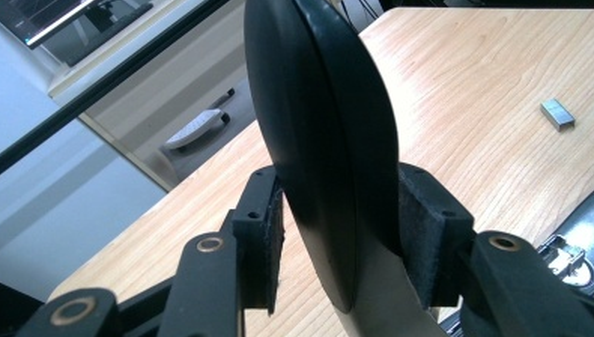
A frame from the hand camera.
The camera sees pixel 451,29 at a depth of 0.484 meters.
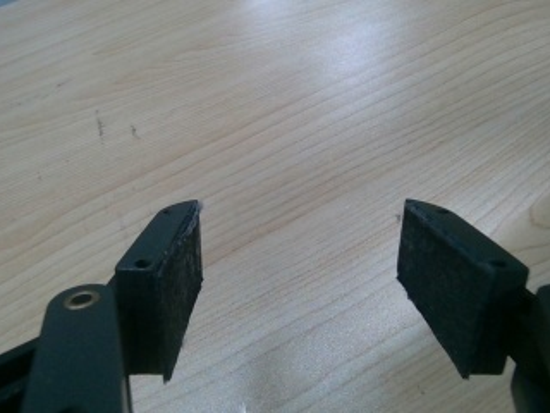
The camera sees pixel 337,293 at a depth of 0.156 meters.
